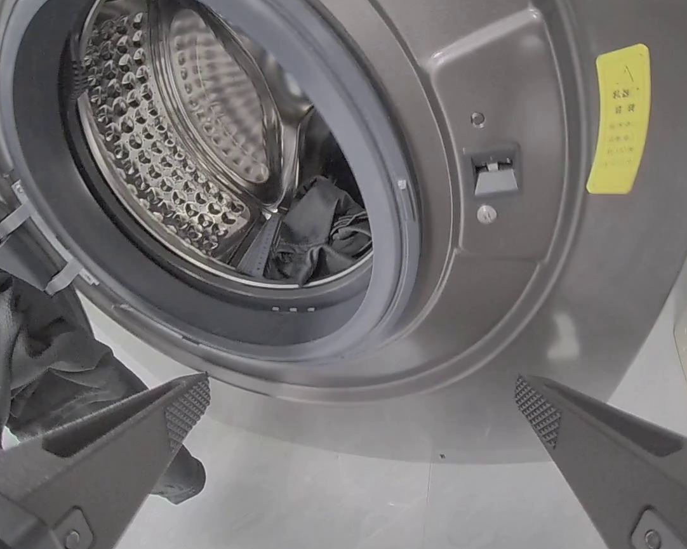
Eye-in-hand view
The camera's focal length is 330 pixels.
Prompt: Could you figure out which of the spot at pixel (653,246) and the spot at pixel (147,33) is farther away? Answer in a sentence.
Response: The spot at pixel (147,33) is deeper.

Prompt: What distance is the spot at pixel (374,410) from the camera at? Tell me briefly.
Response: Roughly 31.6cm from the viewpoint.

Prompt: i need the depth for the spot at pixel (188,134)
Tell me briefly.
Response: 46.6cm or so.

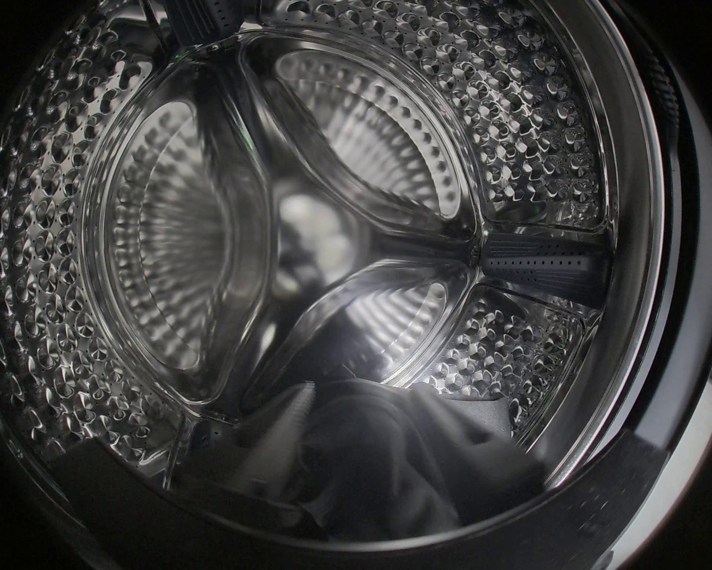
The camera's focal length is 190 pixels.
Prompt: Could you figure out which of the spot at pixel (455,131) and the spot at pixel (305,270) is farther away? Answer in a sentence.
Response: The spot at pixel (455,131) is deeper.

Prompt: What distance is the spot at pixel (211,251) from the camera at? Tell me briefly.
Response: Roughly 14.0cm from the viewpoint.

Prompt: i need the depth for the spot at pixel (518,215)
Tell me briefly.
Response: 20.3cm or so.

